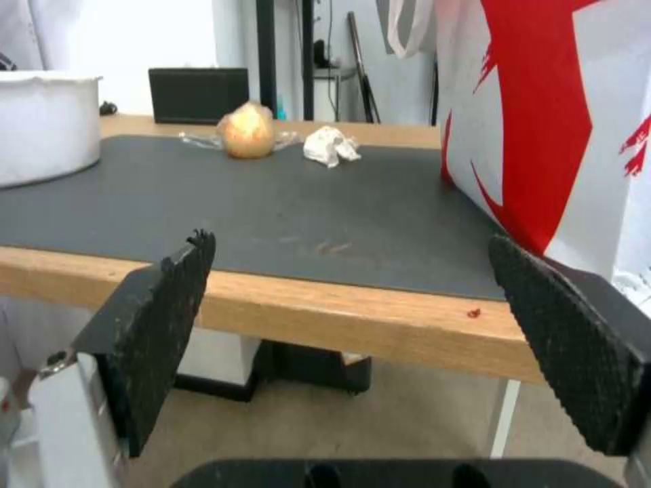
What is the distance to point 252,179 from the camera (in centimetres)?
42.9

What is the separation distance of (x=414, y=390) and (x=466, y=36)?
3.947ft

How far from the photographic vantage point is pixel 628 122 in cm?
16.3

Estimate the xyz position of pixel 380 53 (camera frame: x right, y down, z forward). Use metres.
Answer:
(0.459, -1.221, 2.830)

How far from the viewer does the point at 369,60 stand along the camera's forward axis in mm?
2862

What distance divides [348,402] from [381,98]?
7.376 feet

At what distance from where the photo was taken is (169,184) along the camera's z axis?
0.416m

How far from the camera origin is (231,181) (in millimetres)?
419

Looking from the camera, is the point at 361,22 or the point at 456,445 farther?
the point at 361,22

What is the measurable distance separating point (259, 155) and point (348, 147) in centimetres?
13.9

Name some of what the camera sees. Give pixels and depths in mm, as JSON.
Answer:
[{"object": "black tissue box", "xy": [199, 94], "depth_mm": 768}, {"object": "crumpled white tissue", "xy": [329, 146], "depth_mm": 490}, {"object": "takeout bag", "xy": [549, 115], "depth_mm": 192}]

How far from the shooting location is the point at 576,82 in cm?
17.4

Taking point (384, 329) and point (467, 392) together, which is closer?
point (384, 329)

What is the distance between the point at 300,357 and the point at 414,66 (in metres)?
2.256

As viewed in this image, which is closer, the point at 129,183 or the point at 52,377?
the point at 52,377

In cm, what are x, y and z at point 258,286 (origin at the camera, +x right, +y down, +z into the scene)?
(-4.8, 2.3, 23.1)

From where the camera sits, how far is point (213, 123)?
785mm

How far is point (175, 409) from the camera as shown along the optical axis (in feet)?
3.968
